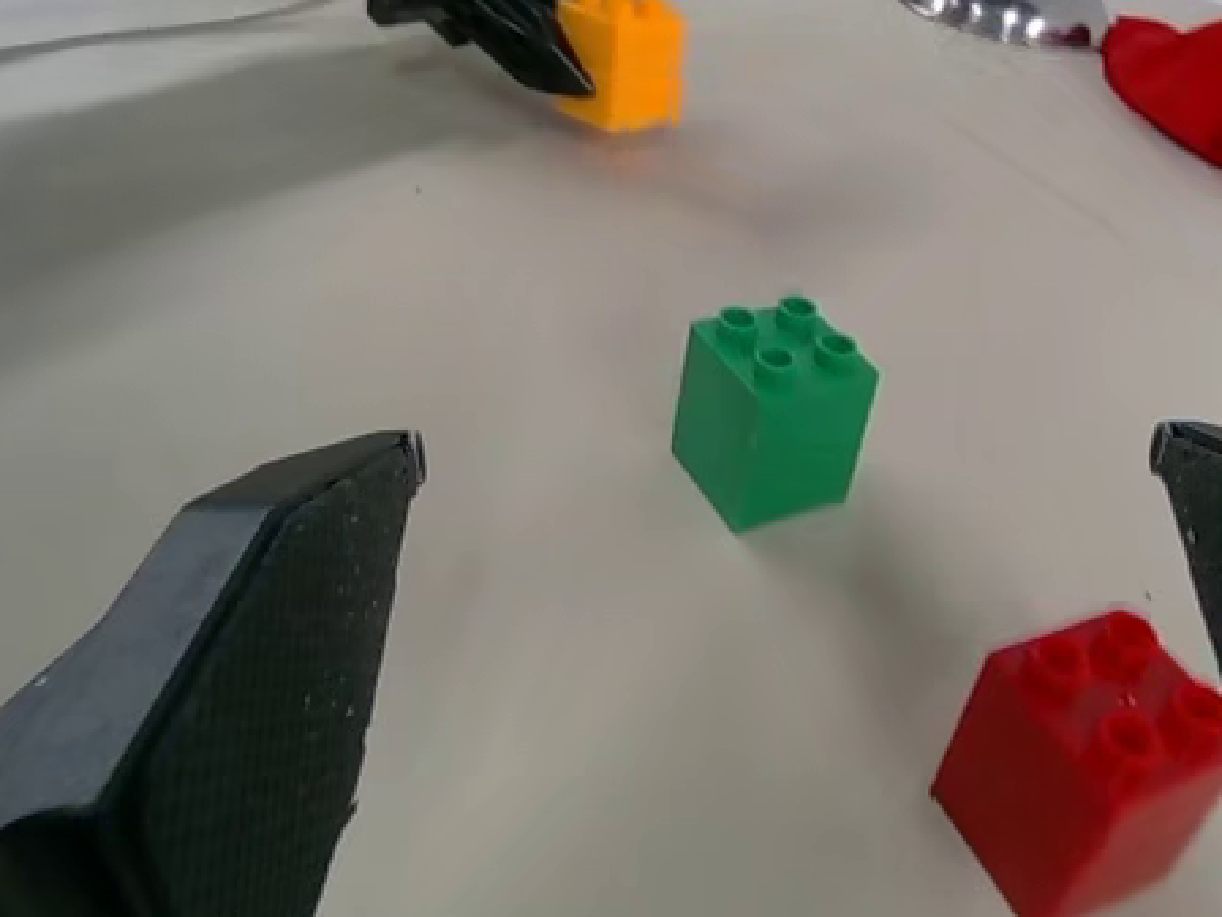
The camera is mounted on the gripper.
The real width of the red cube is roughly 48 mm.
